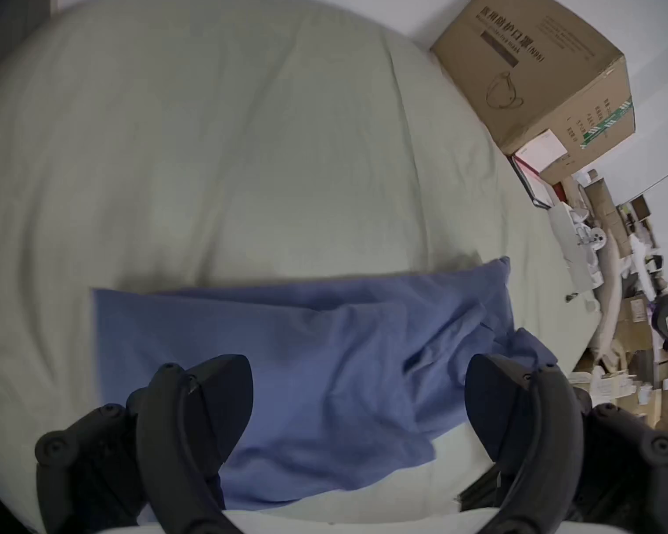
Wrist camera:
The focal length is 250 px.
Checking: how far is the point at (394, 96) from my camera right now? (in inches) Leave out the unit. 14.9
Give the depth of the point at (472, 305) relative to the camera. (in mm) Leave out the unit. 241
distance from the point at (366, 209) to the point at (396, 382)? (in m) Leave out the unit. 0.173
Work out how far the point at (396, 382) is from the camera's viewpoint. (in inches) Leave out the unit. 7.8
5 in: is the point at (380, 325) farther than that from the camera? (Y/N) Y.
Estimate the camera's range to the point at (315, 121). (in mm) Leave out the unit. 271
